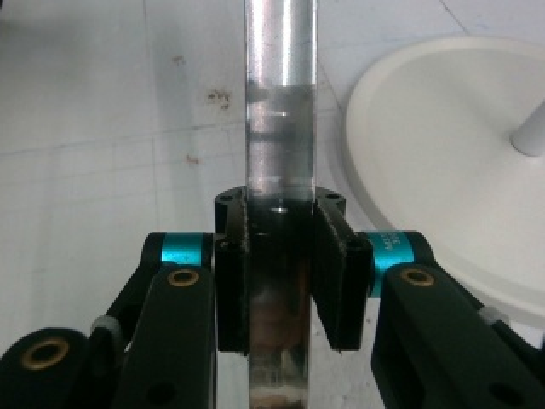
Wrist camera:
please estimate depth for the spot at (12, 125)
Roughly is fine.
23 cm
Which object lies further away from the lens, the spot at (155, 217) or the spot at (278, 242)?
the spot at (155, 217)
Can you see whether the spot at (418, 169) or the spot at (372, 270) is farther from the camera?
the spot at (418, 169)
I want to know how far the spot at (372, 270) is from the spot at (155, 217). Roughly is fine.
15 cm
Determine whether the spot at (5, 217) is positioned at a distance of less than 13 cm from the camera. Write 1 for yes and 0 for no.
0
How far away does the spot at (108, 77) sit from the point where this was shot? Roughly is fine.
26 cm
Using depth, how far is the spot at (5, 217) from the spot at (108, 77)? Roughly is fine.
12 cm
